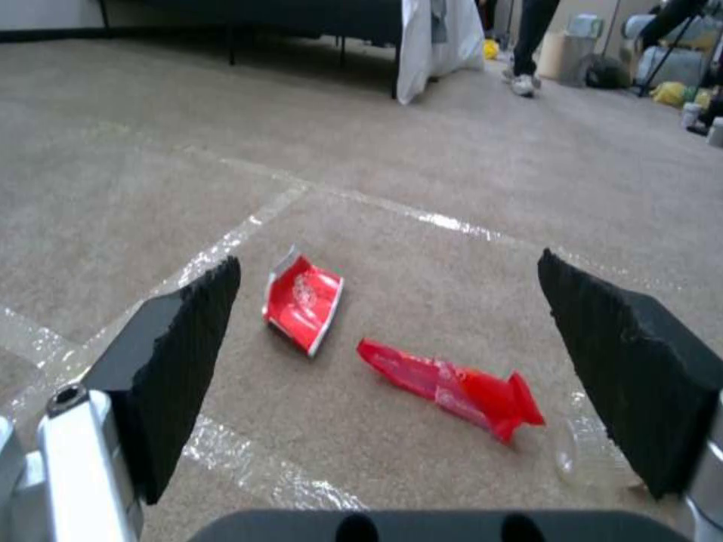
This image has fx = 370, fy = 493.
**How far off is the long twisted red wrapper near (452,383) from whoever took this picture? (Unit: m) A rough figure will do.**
0.4

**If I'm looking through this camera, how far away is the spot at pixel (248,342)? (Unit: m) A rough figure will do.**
0.5

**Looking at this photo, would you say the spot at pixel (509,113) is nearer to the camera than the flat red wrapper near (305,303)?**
No

